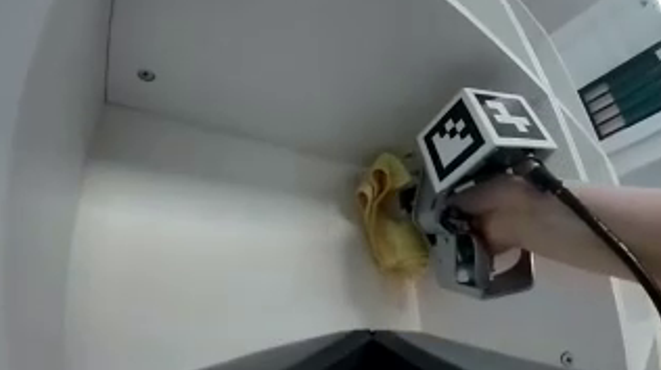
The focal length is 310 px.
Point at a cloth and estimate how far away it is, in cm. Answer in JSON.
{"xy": [385, 212], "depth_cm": 37.5}
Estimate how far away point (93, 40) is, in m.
0.150
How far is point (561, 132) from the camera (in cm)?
30.0
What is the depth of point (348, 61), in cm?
25.0
